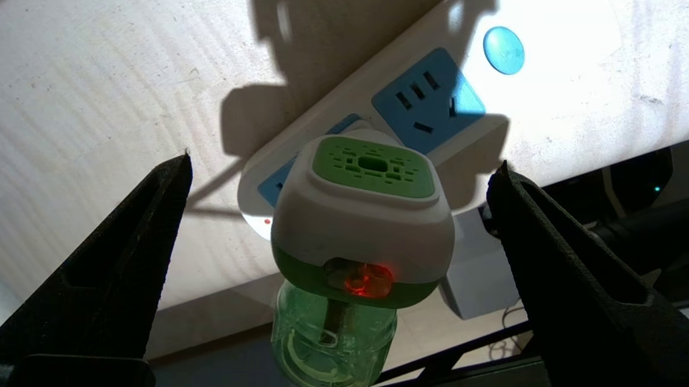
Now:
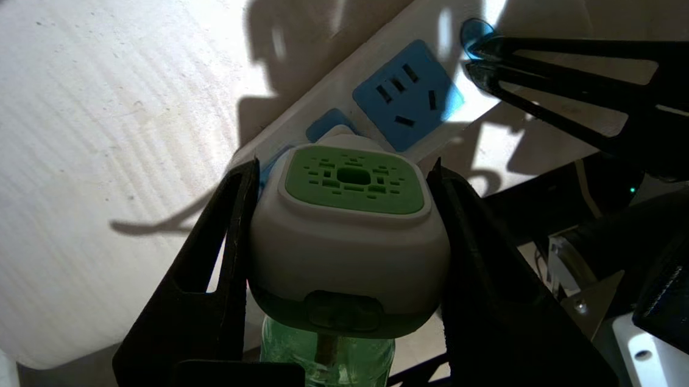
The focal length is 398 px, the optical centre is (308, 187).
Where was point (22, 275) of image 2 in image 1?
[61, 242]
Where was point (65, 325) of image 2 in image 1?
hidden
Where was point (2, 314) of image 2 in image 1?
[38, 279]
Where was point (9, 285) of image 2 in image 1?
[47, 250]
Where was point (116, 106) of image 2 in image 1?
[171, 73]
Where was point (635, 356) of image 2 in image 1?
hidden
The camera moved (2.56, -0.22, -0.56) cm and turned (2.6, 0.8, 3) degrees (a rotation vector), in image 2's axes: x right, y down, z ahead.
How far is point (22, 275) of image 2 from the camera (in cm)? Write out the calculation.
Same point in image 1: (61, 242)
Lens distortion: small
Without the rotation = (61, 242) rotated by (-2.6, -0.8, -3) degrees = (55, 274)
Disparity in x = 55 - 22 = 33 px
Pixels from centre = 55 - 308 = -253 px
Depth = (focal length * move right - pixels from centre * move ahead) / disparity = (398 * 2.56 - (-253) * (-0.56)) / 33 = (1018.88 - 141.68) / 33 = 877.2 / 33 = 26.6 cm
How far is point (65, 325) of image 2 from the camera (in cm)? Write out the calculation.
Same point in image 1: hidden, so can't triangulate
Depth by eye: about 27.6 cm
